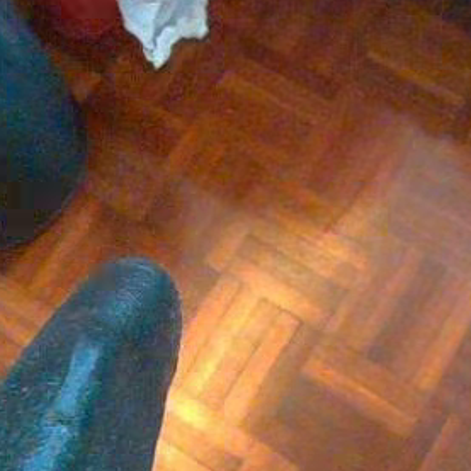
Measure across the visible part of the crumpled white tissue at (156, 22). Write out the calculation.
Actual size ≈ 9.7 cm
Edge pixels: (128, 33), (208, 4)
Size in the image = √((208 - 128)² + (33 - 4)²) = 85 px
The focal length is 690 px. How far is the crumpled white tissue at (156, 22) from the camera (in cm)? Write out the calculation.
Distance from the camera = focal length × actual size / size in the image = 690 × 9.7 / 85 = 78.7 cm
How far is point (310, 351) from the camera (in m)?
0.69
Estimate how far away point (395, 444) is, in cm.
66.4
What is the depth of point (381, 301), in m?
0.70
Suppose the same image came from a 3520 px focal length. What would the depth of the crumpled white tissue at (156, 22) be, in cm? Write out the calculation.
Distance from the camera = focal length × actual size / size in the image = 3520 × 9.7 / 85 = 401.7 cm
